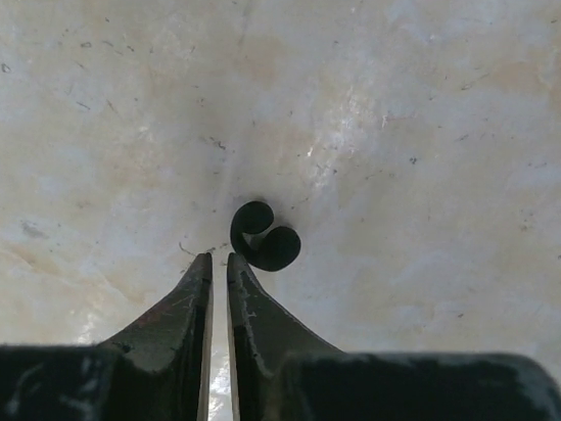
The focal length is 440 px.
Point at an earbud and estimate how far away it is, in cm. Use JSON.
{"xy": [275, 252], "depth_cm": 15.8}
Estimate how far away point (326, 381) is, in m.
0.032
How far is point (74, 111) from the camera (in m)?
0.151
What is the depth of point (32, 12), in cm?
13.9
